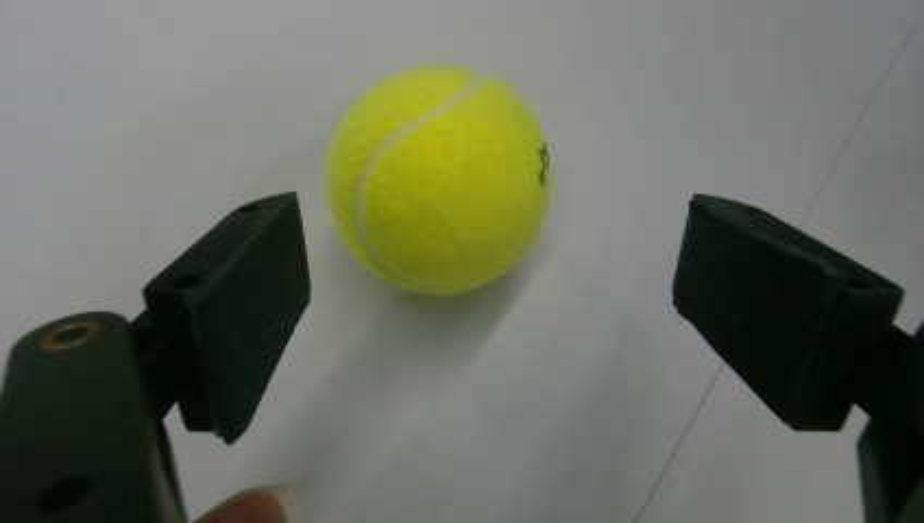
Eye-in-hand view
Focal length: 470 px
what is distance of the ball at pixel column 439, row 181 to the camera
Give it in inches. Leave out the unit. 4
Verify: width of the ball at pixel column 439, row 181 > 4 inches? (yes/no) No
